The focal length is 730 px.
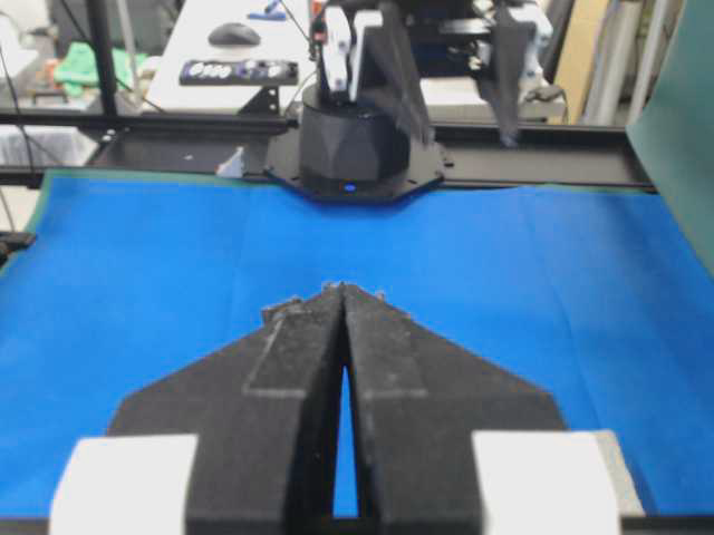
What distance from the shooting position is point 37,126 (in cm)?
99.2

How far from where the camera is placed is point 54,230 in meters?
0.735

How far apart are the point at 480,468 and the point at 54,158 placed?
0.932m

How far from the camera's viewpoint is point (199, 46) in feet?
4.474

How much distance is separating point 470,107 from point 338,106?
418 mm

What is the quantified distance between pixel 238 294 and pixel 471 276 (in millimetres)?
212

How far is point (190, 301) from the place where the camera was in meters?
0.633

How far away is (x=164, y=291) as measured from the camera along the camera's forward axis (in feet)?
2.117

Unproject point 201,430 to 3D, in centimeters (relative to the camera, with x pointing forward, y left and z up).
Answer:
(7.3, 1.5, -1.5)

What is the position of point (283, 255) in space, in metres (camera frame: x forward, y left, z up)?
(0.695, 0.066, 0.021)

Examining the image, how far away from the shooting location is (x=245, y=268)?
0.676 m

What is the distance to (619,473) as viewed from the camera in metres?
0.475

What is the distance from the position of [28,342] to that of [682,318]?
543mm

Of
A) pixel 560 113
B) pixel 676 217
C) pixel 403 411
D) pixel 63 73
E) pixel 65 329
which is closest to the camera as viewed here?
pixel 403 411

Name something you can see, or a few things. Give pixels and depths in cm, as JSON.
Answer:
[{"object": "black metal rail", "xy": [169, 117], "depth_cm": 95.8}, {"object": "dark computer mouse", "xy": [235, 33], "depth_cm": 136.0}]

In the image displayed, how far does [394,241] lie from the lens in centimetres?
71.7

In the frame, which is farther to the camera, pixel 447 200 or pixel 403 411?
pixel 447 200

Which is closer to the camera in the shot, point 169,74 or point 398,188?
point 398,188
